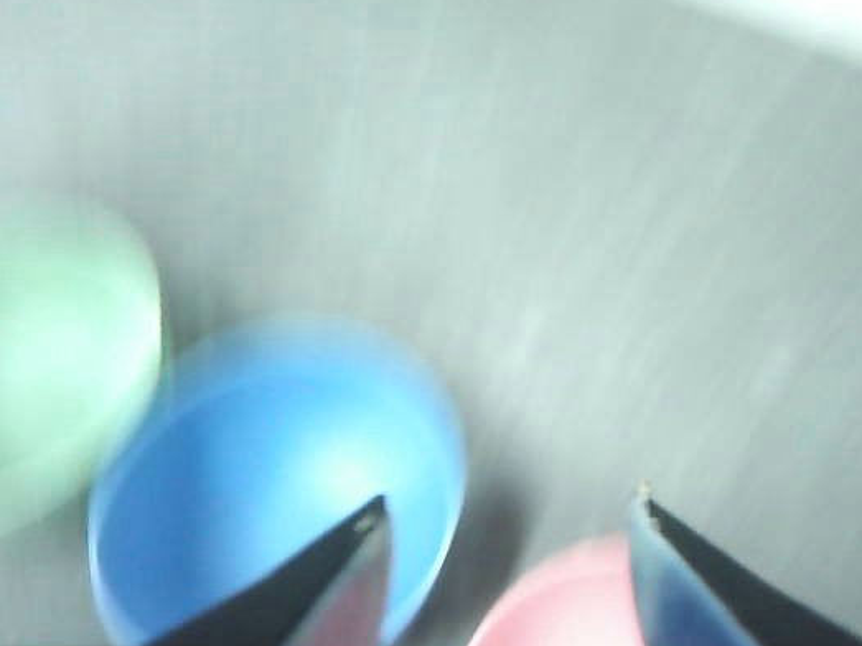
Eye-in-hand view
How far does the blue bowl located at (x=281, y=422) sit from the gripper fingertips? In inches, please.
The fingertips are 9.8 inches from the blue bowl located at (x=281, y=422).

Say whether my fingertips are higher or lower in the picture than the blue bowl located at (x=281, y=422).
In the picture, the fingertips appear lower than the blue bowl located at (x=281, y=422).

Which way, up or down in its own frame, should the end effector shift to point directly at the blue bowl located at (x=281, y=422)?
For pointing at the blue bowl located at (x=281, y=422), the required vertical shift in the gripper's own frame is down.

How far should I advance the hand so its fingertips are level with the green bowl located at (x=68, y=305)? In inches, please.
Still 9.7 inches.

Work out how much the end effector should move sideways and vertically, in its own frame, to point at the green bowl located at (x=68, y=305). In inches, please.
To center the green bowl located at (x=68, y=305) on the tool axis, the gripper moves 8.7 inches left and 1.3 inches down.

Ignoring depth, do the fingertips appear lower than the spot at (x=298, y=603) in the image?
No.

